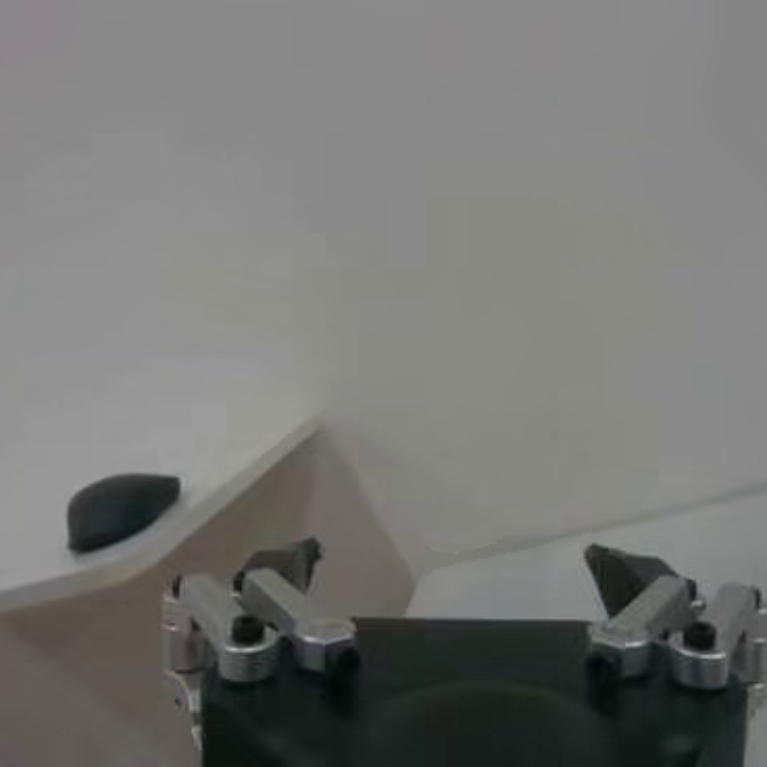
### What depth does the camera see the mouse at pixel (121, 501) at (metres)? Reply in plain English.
The mouse at pixel (121, 501) lies at roughly 0.491 m from the camera.

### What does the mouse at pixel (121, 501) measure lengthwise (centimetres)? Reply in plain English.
The estimate for the length of the mouse at pixel (121, 501) is 8.5 cm.

